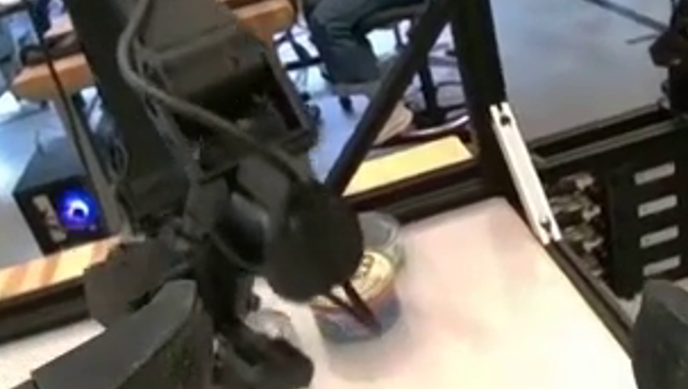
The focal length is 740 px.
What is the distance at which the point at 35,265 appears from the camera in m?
0.94

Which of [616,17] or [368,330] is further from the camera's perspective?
[616,17]

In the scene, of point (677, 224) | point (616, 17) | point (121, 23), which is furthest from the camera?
point (616, 17)

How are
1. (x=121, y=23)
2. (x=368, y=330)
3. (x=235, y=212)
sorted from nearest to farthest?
(x=235, y=212) → (x=121, y=23) → (x=368, y=330)

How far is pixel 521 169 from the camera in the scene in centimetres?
74.8

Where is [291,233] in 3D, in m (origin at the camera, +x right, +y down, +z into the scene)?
(-0.029, 0.021, 0.406)

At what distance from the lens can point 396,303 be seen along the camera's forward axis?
2.181 feet

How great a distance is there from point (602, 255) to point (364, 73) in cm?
167.7

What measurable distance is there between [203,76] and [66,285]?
1.720ft

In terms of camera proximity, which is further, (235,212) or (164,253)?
(164,253)

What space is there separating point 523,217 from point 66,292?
52.1cm

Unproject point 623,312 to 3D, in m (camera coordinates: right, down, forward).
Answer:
(0.230, 0.097, 0.601)

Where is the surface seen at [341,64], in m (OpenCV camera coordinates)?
(-0.008, -0.427, 2.430)

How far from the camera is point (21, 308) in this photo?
0.84m

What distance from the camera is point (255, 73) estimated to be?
45.1cm

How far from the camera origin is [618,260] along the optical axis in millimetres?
866

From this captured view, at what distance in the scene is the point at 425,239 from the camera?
77.7 centimetres

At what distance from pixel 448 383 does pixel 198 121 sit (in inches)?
11.78

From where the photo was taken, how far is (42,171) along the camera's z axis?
2.34 meters

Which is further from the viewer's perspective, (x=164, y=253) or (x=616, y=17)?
(x=616, y=17)

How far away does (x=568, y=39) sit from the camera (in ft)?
11.86

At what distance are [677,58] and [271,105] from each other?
1.778 feet

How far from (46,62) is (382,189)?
1466mm
